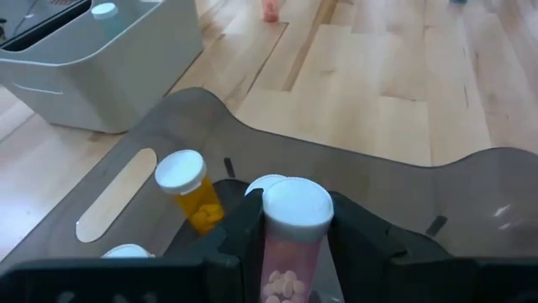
The white cap @ [181, 169]: how wide? (Unit: metres)
0.026
Depth to the white cap @ [181, 169], please. (Unit: metres)
0.146
I'd like the distance from the camera to the small pink-pill medicine bottle @ [298, 201]. (Unit: metres)
0.098
